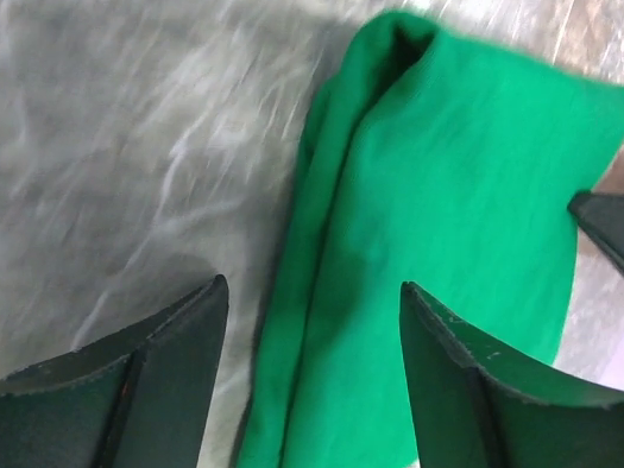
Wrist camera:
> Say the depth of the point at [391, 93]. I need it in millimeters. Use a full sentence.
The camera is separated from the point at [391, 93] by 142 mm.
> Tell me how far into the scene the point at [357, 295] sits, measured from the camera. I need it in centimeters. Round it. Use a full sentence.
The point at [357, 295] has a depth from the camera of 17 cm.
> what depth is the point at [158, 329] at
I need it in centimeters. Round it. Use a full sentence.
Along the camera's viewing axis, the point at [158, 329] is 10 cm out.
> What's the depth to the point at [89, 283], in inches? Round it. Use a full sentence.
The distance between the lens and the point at [89, 283] is 5 in.
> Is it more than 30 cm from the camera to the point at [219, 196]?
no
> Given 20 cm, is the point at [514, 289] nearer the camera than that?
no
